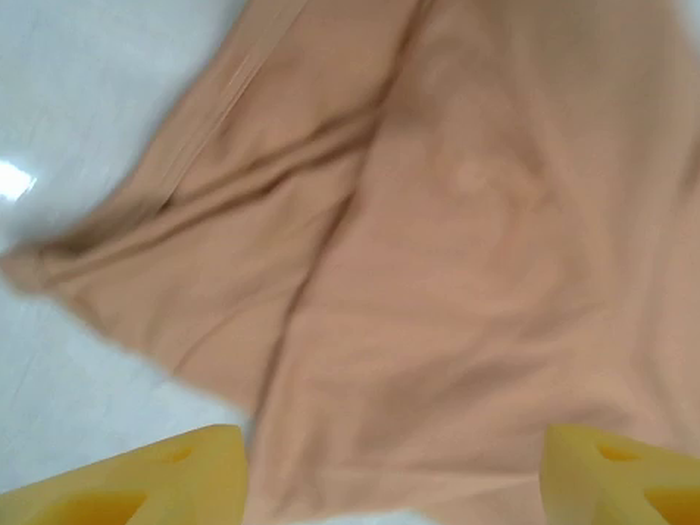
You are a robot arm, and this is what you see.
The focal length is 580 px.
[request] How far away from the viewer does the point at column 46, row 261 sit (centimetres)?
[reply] 17.8 centimetres
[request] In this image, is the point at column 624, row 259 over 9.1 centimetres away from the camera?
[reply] yes
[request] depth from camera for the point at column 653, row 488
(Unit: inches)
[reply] 2.7 inches
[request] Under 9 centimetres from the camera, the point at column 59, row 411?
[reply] no
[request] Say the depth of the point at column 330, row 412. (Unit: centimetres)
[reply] 22.2 centimetres
